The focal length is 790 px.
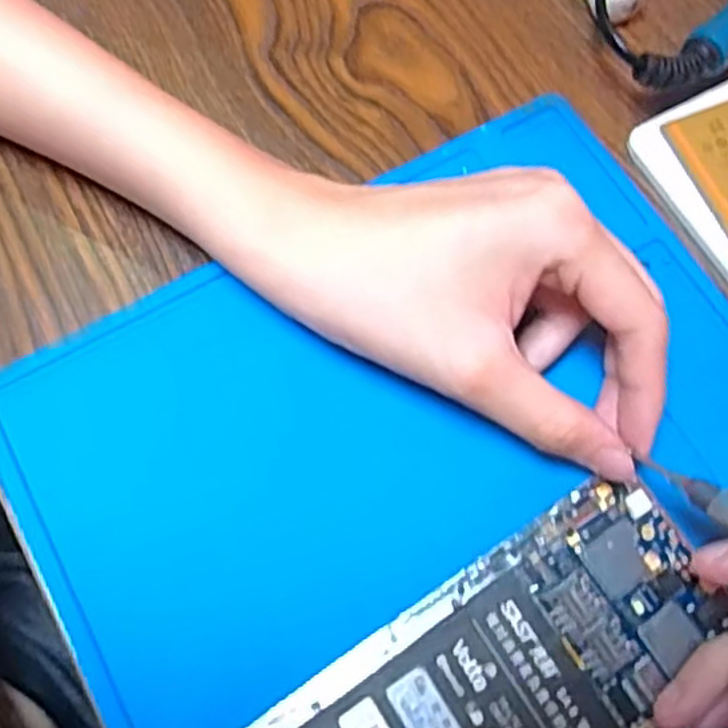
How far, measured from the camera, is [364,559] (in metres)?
0.24

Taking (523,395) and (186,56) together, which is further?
(186,56)

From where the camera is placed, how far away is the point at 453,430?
25.2 centimetres

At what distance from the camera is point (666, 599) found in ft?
0.75

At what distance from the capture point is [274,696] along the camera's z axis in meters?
0.23

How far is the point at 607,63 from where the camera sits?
296 mm

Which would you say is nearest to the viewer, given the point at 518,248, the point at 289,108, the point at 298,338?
the point at 518,248

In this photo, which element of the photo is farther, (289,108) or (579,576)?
(289,108)

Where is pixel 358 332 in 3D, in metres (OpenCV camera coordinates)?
(-0.001, -0.009, 0.220)

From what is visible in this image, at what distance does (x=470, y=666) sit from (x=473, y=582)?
0.02 m

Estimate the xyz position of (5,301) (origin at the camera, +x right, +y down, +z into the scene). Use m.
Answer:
(-0.118, -0.021, 0.267)

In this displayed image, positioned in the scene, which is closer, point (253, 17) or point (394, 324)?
point (394, 324)

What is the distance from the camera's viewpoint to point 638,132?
0.922ft

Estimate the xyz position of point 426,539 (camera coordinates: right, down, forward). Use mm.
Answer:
(19, 52, 241)

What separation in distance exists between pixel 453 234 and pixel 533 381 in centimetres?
4.7

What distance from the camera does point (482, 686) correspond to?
225 millimetres

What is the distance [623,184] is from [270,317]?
5.30 inches

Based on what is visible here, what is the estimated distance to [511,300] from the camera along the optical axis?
0.710 ft

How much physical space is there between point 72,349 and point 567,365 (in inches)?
6.27

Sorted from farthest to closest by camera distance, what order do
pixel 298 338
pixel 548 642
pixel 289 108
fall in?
1. pixel 289 108
2. pixel 298 338
3. pixel 548 642

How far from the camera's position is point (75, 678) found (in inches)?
17.77

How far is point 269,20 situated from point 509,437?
0.609ft

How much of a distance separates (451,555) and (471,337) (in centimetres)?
6.8
